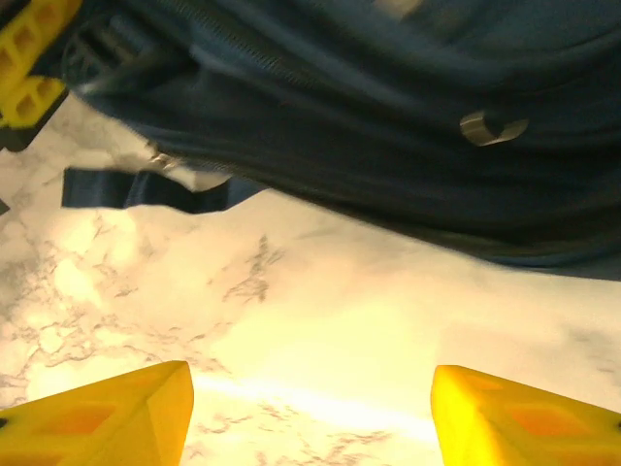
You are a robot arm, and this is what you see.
Camera-to-pixel 518,402 range?

2.8 inches

Camera-to-pixel 599,309 range?

6.4 inches

Camera-to-pixel 23,339 range?

9.6 inches

Camera-to-pixel 446,225 range?

6.7 inches

Camera-to-pixel 110,189 range?

8.8 inches

Camera-to-pixel 568,186 range?

6.3 inches

distance camera pixel 473,201

6.6 inches

I need the actual distance from pixel 473,201 to pixel 599,309, not the on-screen one.

2.8 inches

